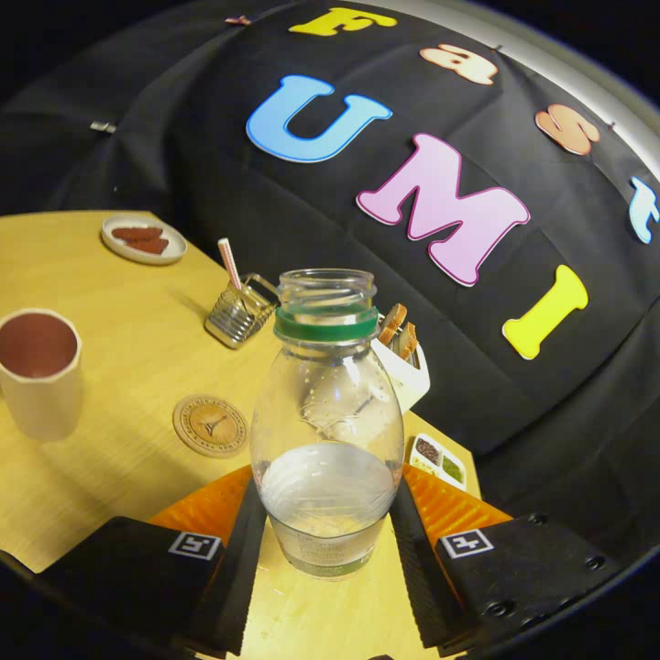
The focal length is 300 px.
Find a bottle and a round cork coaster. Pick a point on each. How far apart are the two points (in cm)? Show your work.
Bottle: pixel (327, 420), depth ~ 9.0 cm
Round cork coaster: pixel (209, 423), depth ~ 30.6 cm
Offset in the image plane ~ 15.3 cm
Depth offset = 30.6 - 9.0 = 21.6 cm
Total distance = sqrt(offset in the image plane**2 + depth offset**2) = sqrt(15.3**2 + 21.6**2) = 26.5 cm
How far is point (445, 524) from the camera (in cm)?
7.8
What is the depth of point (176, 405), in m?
0.30
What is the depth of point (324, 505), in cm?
9.4
